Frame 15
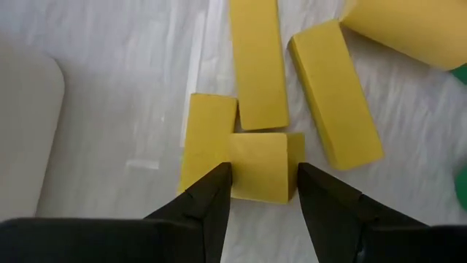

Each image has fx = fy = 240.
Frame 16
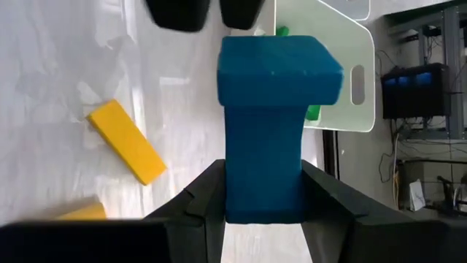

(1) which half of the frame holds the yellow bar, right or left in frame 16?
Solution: Left
